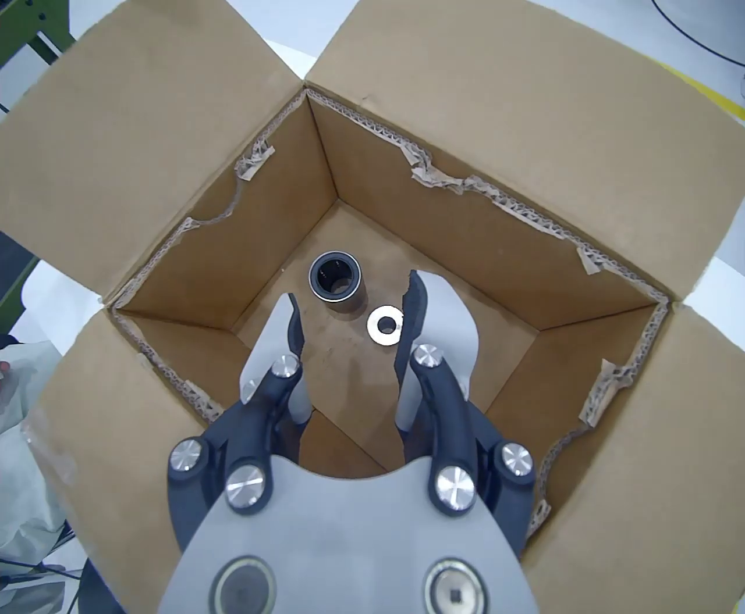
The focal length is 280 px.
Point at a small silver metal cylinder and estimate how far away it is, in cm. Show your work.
Location: (334, 275)
Edges: (311, 289), (362, 277)
Apparent span = sqrt((362 - 311)**2 + (289 - 277)**2) = 52 px
Actual span ~ 4.9 cm
Distance from the camera = focal length * actual span / apparent span = 280 * 4.9 / 52 = 26.4 cm
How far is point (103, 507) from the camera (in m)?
0.154
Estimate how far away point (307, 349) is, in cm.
31.9
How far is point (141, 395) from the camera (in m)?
0.168
